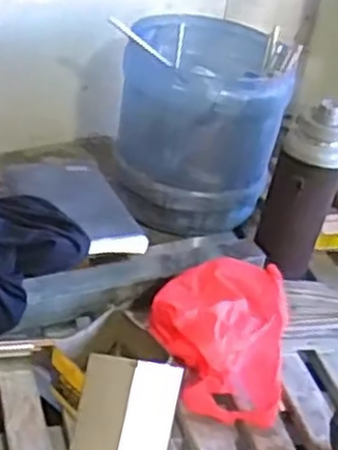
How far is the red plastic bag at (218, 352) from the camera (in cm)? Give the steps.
Endpoints: (221, 257), (221, 422)
Actual span ≈ 22.6 cm
Span in the image = 422 − 257 = 165 px
Focal length ≈ 770 px
Distance from the camera = focal length × actual span / span in the image = 770 × 22.6 / 165 = 105.5 cm
